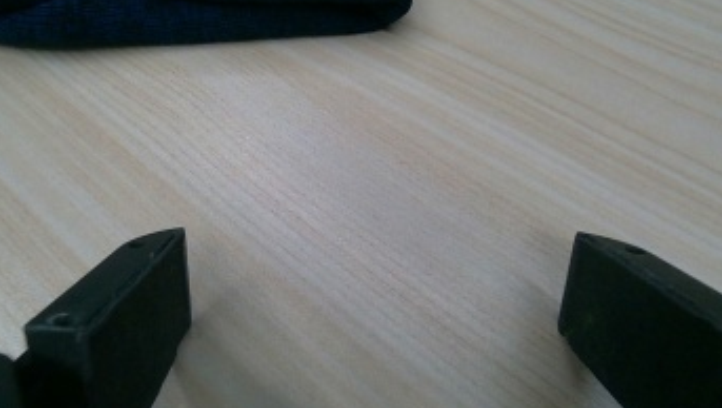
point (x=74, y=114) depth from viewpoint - 12.8 centimetres
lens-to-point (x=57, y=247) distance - 10.8 centimetres
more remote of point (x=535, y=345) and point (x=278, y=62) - point (x=278, y=62)
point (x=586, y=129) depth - 13.6 centimetres
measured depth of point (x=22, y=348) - 9.5 centimetres
